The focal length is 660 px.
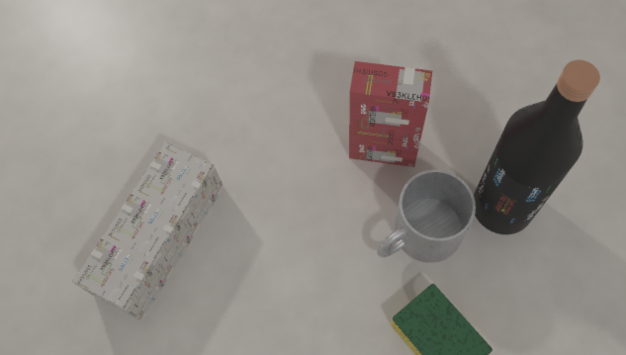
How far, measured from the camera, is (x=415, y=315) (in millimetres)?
718

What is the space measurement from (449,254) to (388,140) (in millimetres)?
151

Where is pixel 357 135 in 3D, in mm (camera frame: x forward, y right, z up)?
(775, 53, 49)

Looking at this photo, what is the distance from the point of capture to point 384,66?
2.279ft

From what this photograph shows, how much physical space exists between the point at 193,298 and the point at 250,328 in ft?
0.254

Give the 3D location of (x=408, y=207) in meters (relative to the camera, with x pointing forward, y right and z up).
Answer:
(0.805, 0.118, -0.036)

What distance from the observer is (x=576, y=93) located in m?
0.526

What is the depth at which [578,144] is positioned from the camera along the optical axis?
0.608 meters

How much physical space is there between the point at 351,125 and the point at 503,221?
0.678ft

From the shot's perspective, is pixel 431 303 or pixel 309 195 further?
pixel 309 195

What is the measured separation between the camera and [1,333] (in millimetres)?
774

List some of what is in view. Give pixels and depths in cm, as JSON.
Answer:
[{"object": "mug", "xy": [431, 216], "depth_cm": 79.9}, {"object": "bottle", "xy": [535, 153], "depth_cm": 60.7}, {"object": "box", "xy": [387, 113], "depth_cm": 71.2}, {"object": "sponge", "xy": [440, 336], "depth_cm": 70.8}]

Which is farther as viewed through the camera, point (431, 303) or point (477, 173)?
point (477, 173)

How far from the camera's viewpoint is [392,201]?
813mm

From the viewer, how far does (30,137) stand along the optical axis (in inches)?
34.36

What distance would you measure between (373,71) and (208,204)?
265 mm

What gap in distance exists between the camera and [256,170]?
0.838 metres
